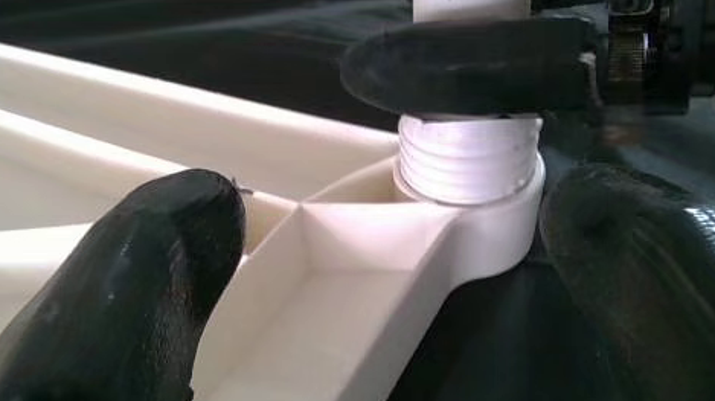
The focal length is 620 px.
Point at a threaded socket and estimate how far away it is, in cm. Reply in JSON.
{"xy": [468, 154], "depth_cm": 20.1}
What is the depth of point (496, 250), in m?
0.221
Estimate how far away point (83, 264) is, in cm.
6.7
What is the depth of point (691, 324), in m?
0.065
